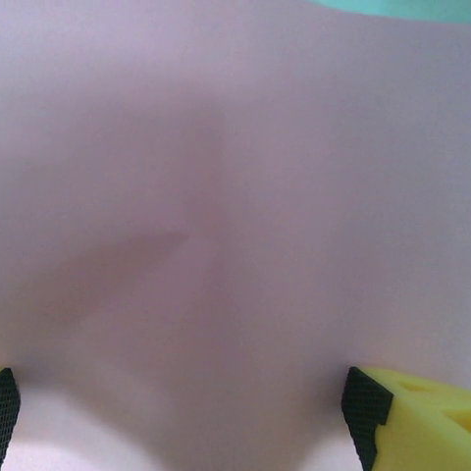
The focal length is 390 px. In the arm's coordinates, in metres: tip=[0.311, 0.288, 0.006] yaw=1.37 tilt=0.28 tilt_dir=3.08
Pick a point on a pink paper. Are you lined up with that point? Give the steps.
Pink paper: at (180, 196)
Going straight down, the gripper lands at: (182, 384)
Offset right in the picture ≈ 0.000 m
Offset up in the picture ≈ 0.045 m
Picture right, in the arm's axes = (cos(yaw), sin(yaw)) = (cos(1.37), sin(1.37)) = (0.199, 0.980)
Picture up, in the arm's axes = (-sin(yaw), cos(yaw)) = (-0.980, 0.199)
Move = offset right * picture right + offset up * picture up = 0.000 * (0.199, 0.980) + 0.045 * (-0.980, 0.199) = (-0.044, 0.009) m
Goal = tip + move = (0.311, 0.288) + (-0.044, 0.009) = (0.267, 0.297) m
Length of the move = sqrt((-0.044)^2 + 0.009^2) = 0.045 m
Lined up (within 0.02 m)? 0.045 >= 0.02, so no
